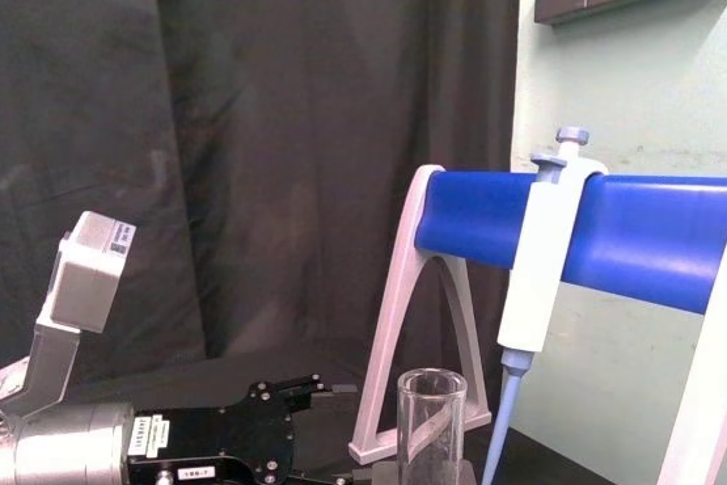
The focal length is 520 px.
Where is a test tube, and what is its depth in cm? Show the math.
Location: (428, 383)
Opposite edges: (398, 475), (459, 476)
Span in the image = sqrt((459 - 398)^2 + (476 - 475)^2) = 61 px
Actual span: about 1.6 cm
Depth = focal length * actual span / span in the image = 520 * 1.6 / 61 = 13.6 cm
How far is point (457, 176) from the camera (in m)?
0.43
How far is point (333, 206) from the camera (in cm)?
77.9
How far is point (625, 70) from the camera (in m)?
0.69
